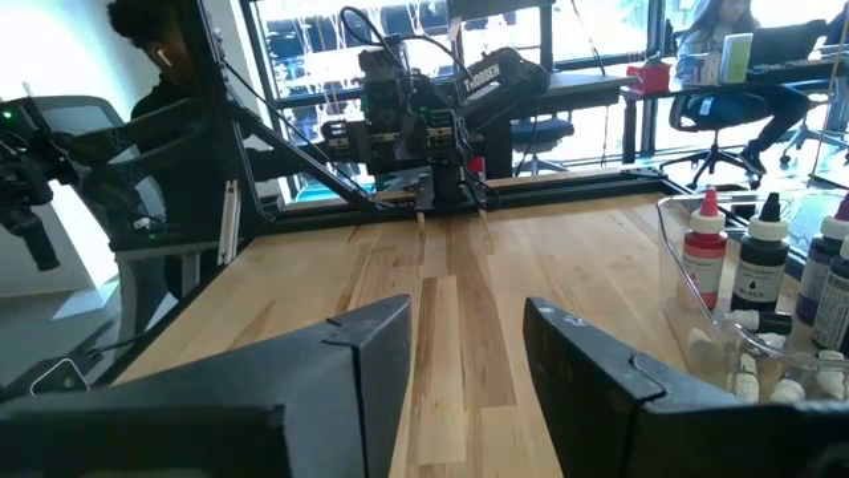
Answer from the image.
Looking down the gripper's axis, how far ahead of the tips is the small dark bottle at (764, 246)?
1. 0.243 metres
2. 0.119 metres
1
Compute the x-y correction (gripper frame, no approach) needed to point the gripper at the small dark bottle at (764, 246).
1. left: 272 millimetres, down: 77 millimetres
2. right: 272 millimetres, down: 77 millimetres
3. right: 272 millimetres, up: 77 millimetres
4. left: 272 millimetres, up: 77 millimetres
2
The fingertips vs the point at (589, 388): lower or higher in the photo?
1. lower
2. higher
2
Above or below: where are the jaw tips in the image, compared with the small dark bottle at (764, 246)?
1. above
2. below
2
